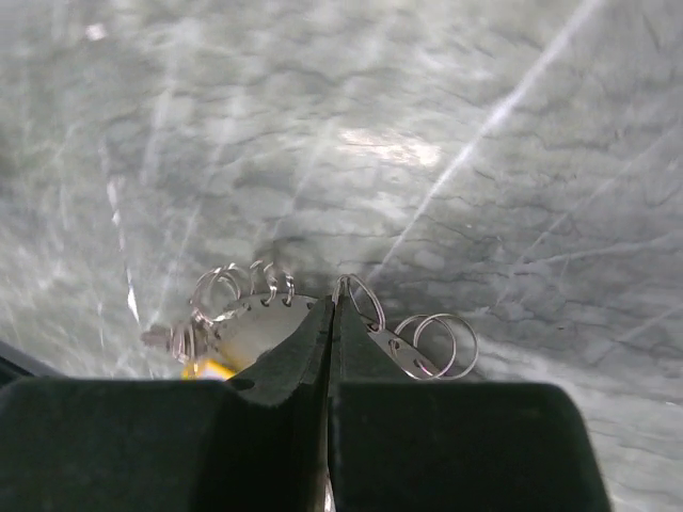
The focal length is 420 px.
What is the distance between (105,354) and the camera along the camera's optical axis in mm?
280

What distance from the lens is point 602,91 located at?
4.05 inches

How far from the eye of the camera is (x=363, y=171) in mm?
139

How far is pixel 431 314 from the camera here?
155 millimetres

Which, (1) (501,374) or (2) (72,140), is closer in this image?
(1) (501,374)

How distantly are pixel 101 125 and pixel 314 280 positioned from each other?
0.114 m

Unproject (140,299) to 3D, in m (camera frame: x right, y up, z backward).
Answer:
(-0.116, -0.025, -0.231)

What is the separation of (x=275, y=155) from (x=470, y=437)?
13.4cm

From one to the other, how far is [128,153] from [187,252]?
5.0 centimetres

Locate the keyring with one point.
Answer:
[257,312]

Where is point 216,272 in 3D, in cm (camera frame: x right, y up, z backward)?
(-6.1, -0.9, -19.4)

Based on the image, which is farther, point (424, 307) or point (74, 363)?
point (74, 363)

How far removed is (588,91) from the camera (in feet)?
0.341

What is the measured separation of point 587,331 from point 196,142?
6.09 inches

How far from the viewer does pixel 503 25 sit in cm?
10.5

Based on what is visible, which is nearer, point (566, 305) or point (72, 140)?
point (566, 305)

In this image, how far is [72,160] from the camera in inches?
7.84

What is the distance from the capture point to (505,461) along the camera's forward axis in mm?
30
